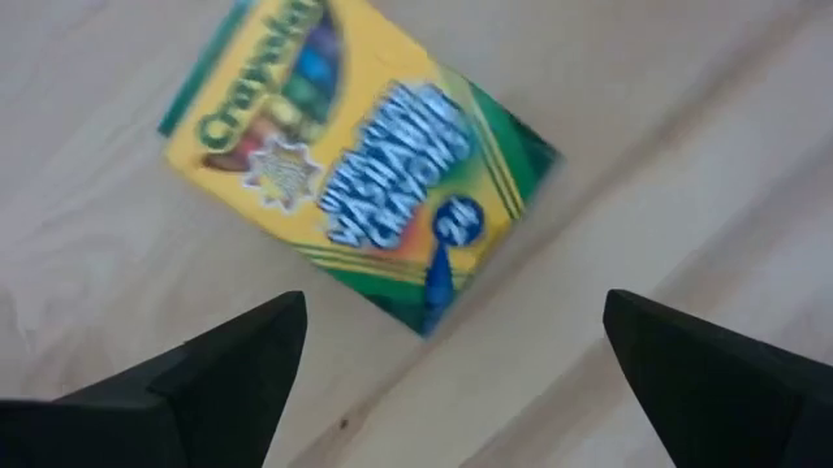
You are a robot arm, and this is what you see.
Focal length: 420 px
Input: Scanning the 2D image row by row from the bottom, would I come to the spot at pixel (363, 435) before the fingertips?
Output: Yes
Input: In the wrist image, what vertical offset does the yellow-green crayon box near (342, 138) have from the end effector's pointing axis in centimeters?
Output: Up 4.0 cm
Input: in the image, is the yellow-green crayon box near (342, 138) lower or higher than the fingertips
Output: Higher
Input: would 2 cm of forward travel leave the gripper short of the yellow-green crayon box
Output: Yes
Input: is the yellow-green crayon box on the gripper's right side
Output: No
